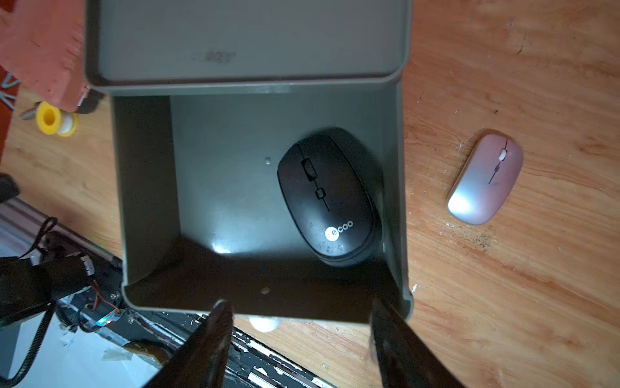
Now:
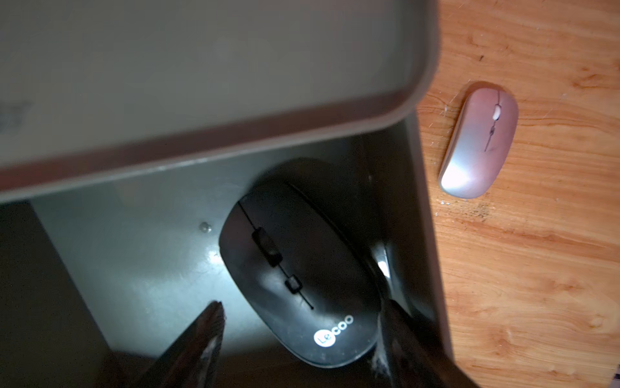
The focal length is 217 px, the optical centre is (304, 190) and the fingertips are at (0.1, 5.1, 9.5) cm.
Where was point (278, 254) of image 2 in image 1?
[315, 175]
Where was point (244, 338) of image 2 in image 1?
[282, 249]
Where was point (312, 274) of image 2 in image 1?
[333, 191]
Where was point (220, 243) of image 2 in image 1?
[278, 168]
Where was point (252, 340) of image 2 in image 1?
[287, 252]
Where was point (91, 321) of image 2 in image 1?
[175, 210]
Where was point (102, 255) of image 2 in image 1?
[197, 167]
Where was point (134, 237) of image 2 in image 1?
[220, 160]
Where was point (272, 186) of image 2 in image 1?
[320, 137]
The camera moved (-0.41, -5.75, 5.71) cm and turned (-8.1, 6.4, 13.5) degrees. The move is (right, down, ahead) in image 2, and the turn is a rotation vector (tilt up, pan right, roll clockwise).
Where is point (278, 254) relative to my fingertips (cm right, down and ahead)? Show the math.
In image 1: (315, 175)
Lens distortion: small
With the camera's turn undone = (315, 175) rotated by (8.1, -6.4, -13.5) degrees = (283, 145)
Disparity in y = 145 - 254 = -109 px
Pixels from centre = 145 - 190 = -45 px
Depth = (focal length * move down - pixels from centre * move ahead) / disparity = (217 * (-5.75) - (-45) * 5.71) / (-109) = (-1247.75 - (-256.95)) / (-109) = -990.8 / (-109) = 9.1 cm
Right of the camera: about -1.1 cm
Down from the camera: about 2.5 cm
Offset = (right, down, depth) - fingertips = (-1.1, 2.5, 9.1) - (0.1, 5.1, 9.5) = (-1.2, -2.6, -0.4) cm
Between the fingers? no
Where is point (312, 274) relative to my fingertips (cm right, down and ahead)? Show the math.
In image 1: (333, 191)
Lens distortion: small
With the camera's turn undone = (333, 191) rotated by (8.1, -6.4, -13.5) degrees = (305, 157)
Disparity in y = 157 - 274 = -117 px
Pixels from centre = 157 - 190 = -33 px
Depth = (focal length * move down - pixels from centre * move ahead) / disparity = (217 * (-5.75) - (-33) * 5.71) / (-117) = (-1247.75 - (-188.43)) / (-117) = -1059.32 / (-117) = 9.1 cm
Right of the camera: about 0.3 cm
Down from the camera: about 3.3 cm
Offset = (right, down, depth) - fingertips = (0.3, 3.3, 9.1) - (0.1, 5.1, 9.5) = (0.2, -1.8, -0.4) cm
Between the fingers? no
